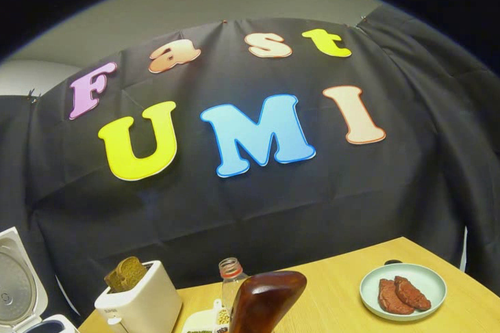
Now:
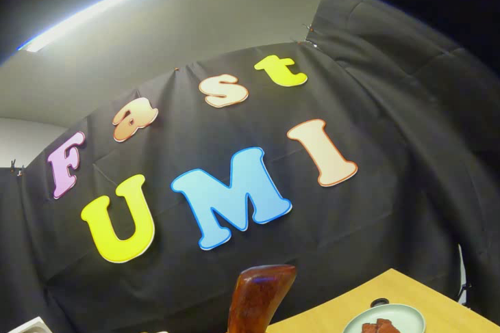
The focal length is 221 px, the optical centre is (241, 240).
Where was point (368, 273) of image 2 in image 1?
[380, 236]
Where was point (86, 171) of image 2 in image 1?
[112, 95]
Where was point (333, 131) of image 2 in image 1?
[367, 99]
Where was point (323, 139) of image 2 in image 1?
[357, 103]
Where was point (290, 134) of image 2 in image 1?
[325, 92]
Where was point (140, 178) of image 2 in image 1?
[171, 104]
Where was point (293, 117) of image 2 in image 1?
[331, 80]
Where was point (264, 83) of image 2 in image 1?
[308, 47]
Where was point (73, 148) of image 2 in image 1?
[102, 75]
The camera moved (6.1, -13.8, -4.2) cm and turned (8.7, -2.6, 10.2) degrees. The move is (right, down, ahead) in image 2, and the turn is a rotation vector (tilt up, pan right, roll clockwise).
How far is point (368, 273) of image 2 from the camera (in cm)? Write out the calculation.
Same point in image 1: (380, 236)
Lens distortion: too large to triangulate
Estimated depth ≈ 71.0 cm
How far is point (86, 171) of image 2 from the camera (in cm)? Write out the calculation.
Same point in image 1: (112, 95)
Lens distortion: too large to triangulate
Estimated depth ≈ 78.4 cm
